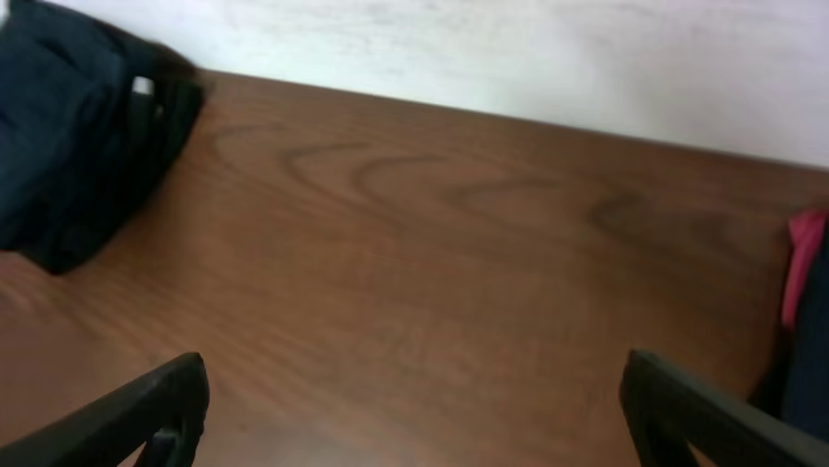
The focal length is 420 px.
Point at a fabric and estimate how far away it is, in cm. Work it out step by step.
Location: (93, 135)
Edges: (23, 251), (115, 30)
Apparent span = sqrt((115 - 23)^2 + (251 - 30)^2) = 239 px
Actual span: about 27.9 cm
Depth = focal length * actual span / apparent span = 420 * 27.9 / 239 = 49.0 cm
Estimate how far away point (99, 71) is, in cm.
47.9
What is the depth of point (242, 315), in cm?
41.2
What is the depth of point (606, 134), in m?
0.42
